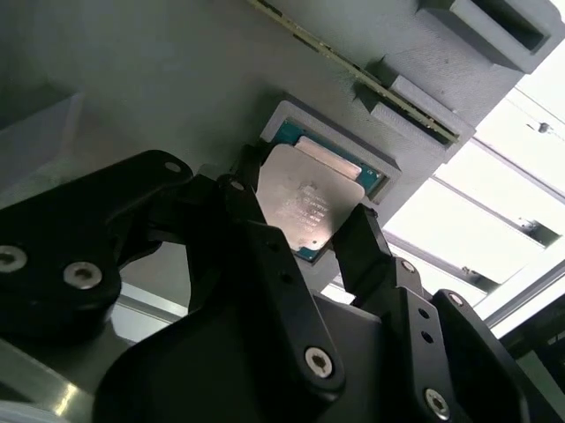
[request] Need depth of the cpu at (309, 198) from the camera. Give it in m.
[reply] 0.144 m
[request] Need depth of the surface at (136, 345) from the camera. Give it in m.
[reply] 0.060 m
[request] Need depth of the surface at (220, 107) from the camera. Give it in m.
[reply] 0.140 m
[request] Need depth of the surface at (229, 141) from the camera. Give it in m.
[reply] 0.147 m
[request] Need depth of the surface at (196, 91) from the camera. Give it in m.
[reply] 0.136 m
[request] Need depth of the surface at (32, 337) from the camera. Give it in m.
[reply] 0.056 m
